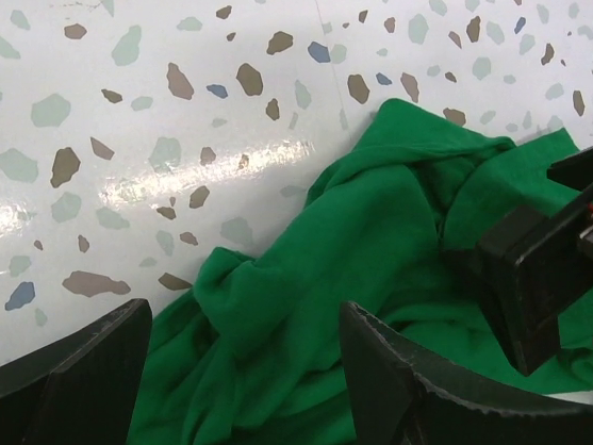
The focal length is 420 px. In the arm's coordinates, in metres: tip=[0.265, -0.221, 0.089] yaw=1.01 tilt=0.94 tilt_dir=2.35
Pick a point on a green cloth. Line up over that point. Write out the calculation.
Green cloth: at (242, 411)
Spot straight below the gripper: (222, 302)
Gap right in the picture ≈ 0.012 m
Gap up in the picture ≈ -0.051 m
Picture right, in the arm's axes = (cos(yaw), sin(yaw)) = (cos(1.01), sin(1.01)) = (0.532, 0.847)
Picture up, in the arm's axes = (-sin(yaw), cos(yaw)) = (-0.847, 0.532)
Move = gap right × picture right + gap up × picture up = 0.012 × (0.532, 0.847) + (-0.051) × (-0.847, 0.532) = (0.050, -0.017) m
Target = tip + move = (0.265, -0.221) + (0.050, -0.017) = (0.315, -0.238) m
Length of the move = √(0.050² + (-0.017)²) = 0.053 m
Lined up before the move (within 0.02 m)? 0.053 ≥ 0.02, so no
